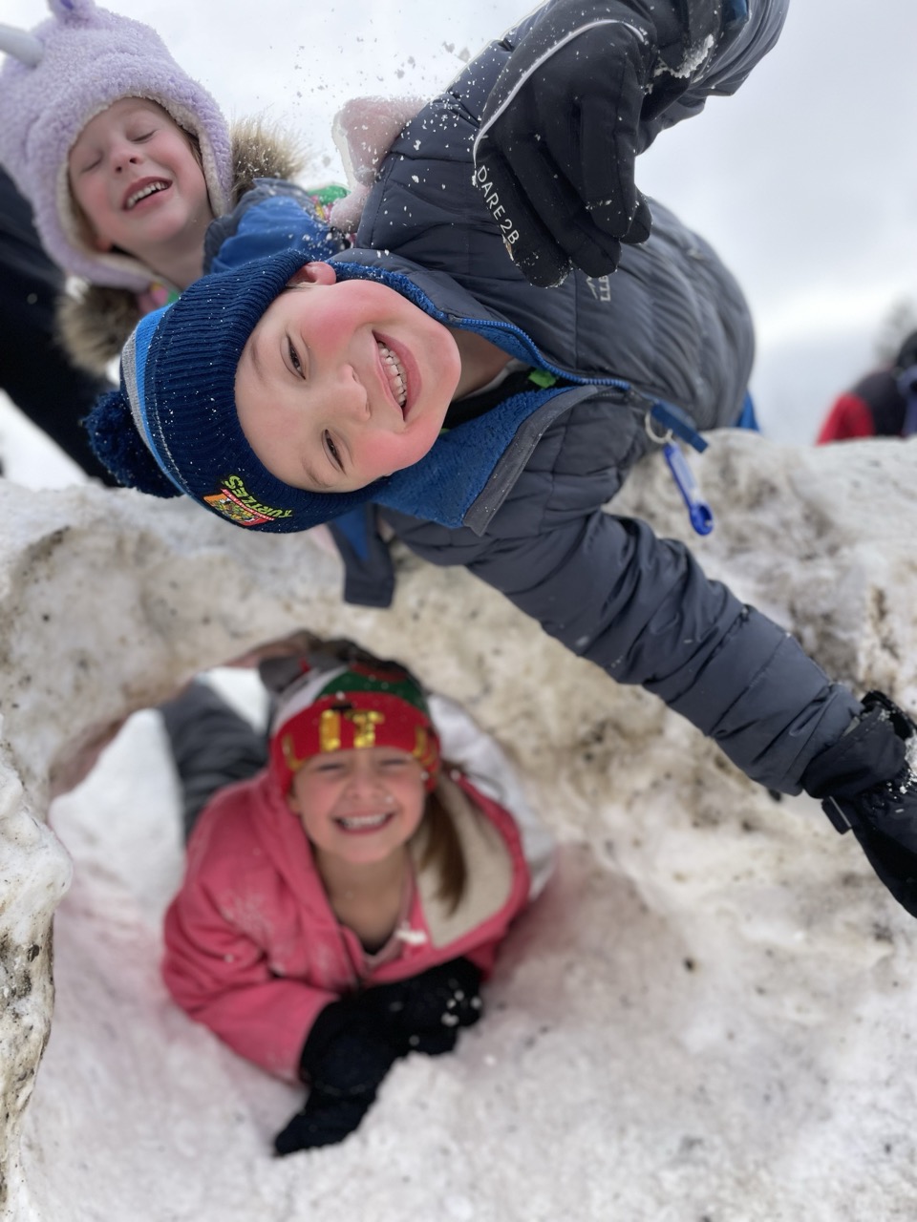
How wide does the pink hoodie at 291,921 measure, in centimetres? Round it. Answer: 43 centimetres.
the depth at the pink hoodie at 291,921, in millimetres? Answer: 1498 millimetres.
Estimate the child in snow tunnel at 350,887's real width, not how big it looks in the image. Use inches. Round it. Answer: 15 inches.
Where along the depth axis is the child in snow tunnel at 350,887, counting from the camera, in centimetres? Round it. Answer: 154 centimetres.
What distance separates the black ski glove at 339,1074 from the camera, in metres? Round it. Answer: 1.35 metres.
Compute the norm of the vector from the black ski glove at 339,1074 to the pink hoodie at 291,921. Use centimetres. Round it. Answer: 21 centimetres.
